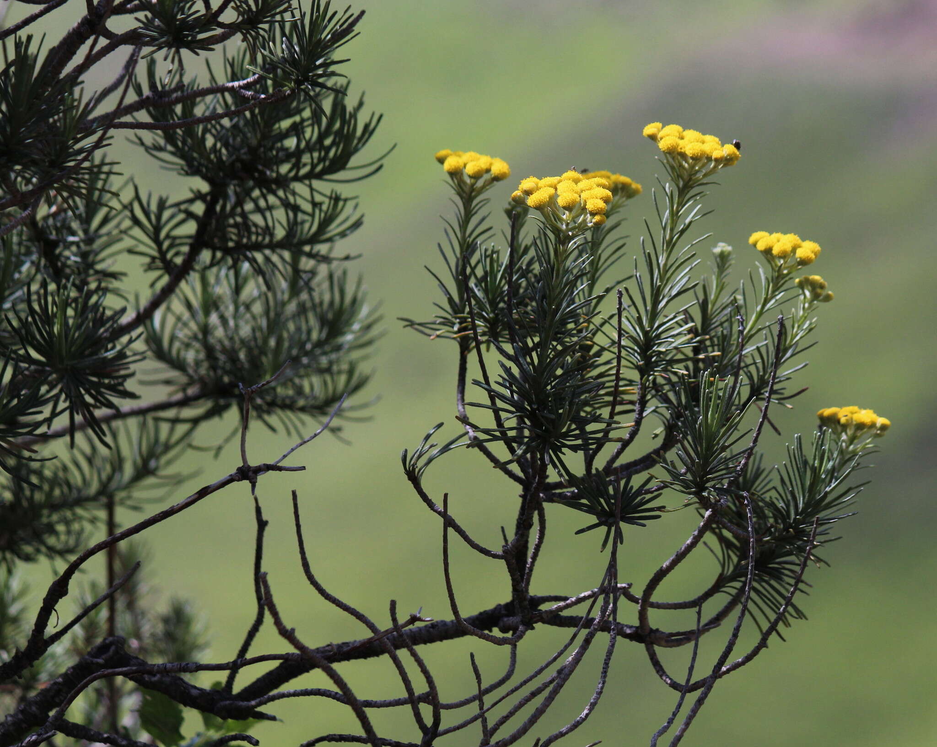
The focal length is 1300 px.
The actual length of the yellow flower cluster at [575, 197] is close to 5.2 centimeters.
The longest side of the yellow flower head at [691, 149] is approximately 4.1 centimeters.
